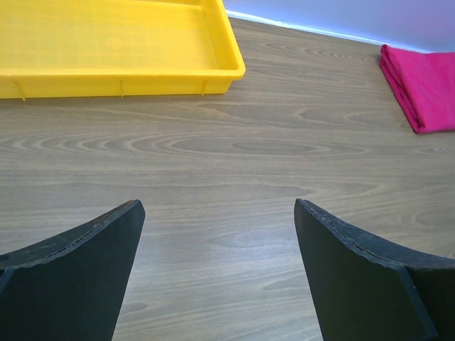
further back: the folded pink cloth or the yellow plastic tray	the folded pink cloth
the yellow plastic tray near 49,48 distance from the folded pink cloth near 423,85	726 mm
